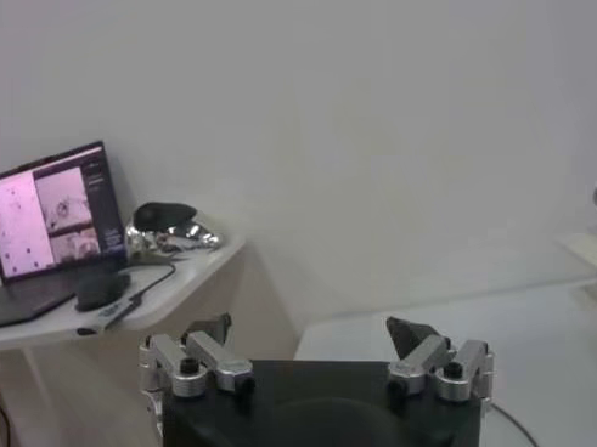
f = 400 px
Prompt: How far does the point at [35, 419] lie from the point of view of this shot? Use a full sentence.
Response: The range from the camera to the point at [35, 419] is 1.092 m.

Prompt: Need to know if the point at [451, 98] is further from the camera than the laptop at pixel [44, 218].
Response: Nope

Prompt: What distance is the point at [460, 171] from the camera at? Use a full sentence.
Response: As far as I can tell, the point at [460, 171] is 0.703 m from the camera.

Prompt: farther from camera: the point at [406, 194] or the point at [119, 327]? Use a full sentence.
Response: Comparing the point at [406, 194] with the point at [119, 327], the object at greater depth is the point at [406, 194].

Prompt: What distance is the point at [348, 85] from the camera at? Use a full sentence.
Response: Looking through the camera, the point at [348, 85] is about 0.719 m away.

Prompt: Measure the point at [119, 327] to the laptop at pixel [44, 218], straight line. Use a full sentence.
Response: The vector from the point at [119, 327] to the laptop at pixel [44, 218] has a length of 0.581 m.

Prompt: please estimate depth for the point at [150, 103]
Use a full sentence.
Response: The scene depth at the point at [150, 103] is 0.824 m.

